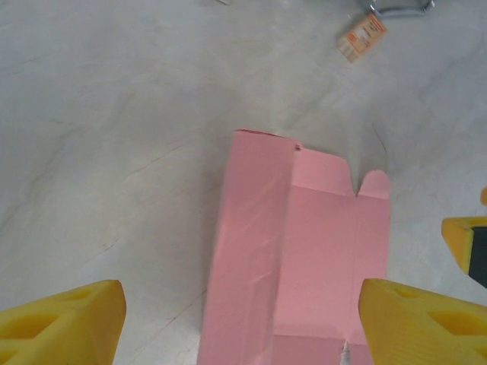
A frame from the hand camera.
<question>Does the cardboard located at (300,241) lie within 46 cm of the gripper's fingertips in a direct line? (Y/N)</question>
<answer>Y</answer>
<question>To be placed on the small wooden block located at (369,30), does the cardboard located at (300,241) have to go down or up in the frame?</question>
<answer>Up</answer>
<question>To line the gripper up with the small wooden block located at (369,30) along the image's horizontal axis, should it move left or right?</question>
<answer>Right</answer>
